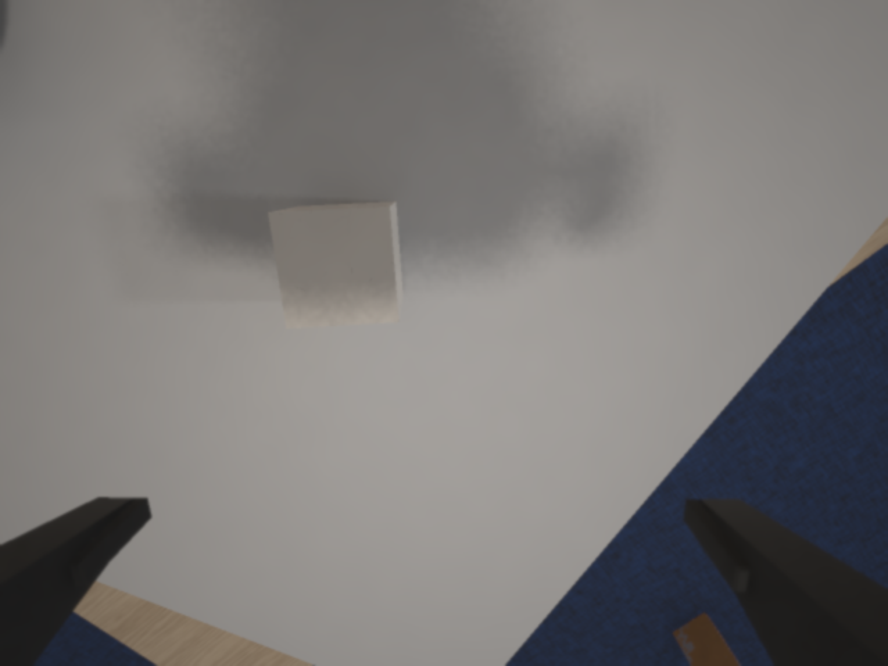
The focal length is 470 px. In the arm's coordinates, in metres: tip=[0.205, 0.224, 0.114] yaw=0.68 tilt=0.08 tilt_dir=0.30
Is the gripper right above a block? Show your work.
Block: pixel (337, 264)
Going straight down, the gripper lands at: (417, 313)
Error right in the image ≈ -0.029 m
Error up in the image ≈ 0.034 m
Image right, in the arm's axes = (cos(yaw), sin(yaw)) = (cos(0.68), sin(0.68)) = (0.778, 0.629)
Image up, in the arm's axes = (-sin(yaw), cos(yaw)) = (-0.629, 0.778)
Move = error right × image right + error up × image up = -0.029 × (0.778, 0.629) + 0.034 × (-0.629, 0.778) = (-0.044, 0.008) m
Target = tip + move = (0.205, 0.224) + (-0.044, 0.008) = (0.161, 0.232) m
Length of the move = √((-0.044)² + 0.008²) = 0.045 m
Lined up (within 0.02 m)? 0.045 ≥ 0.02, so no
